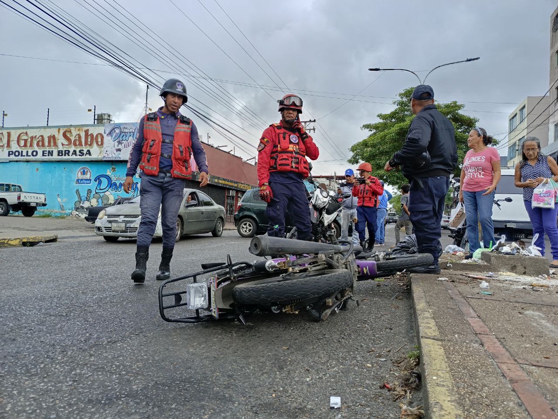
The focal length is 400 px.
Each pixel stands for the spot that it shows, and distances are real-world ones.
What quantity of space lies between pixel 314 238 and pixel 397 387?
15.0 feet

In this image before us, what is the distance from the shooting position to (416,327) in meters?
2.42

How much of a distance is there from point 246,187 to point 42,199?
48.1 feet

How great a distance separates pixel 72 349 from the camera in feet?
7.23

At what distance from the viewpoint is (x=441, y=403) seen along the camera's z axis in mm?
1406

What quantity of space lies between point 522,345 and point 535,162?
4.38 metres

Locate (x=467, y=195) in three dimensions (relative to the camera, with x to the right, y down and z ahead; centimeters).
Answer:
(250, -18, 539)

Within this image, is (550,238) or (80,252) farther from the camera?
(80,252)

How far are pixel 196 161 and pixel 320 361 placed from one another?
296 centimetres

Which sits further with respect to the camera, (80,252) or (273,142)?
(80,252)

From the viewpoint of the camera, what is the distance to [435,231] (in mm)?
3781

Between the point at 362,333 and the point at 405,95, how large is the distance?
30.2 meters

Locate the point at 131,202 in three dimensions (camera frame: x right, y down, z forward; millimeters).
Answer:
(-3378, -165, 9289)

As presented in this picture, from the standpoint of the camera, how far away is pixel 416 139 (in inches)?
145

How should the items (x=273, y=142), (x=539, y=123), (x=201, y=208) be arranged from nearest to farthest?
(x=273, y=142) → (x=201, y=208) → (x=539, y=123)

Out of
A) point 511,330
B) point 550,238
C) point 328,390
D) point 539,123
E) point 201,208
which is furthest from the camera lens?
point 539,123

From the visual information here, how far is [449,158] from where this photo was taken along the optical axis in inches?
154

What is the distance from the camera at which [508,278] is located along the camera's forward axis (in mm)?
4117

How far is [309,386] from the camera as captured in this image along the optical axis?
1.84 metres

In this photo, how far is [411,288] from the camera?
3453 millimetres

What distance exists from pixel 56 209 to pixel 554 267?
25.2 metres

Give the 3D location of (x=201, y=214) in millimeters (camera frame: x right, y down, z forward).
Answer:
(-2035, 131, 10578)

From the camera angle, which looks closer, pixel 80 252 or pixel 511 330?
pixel 511 330
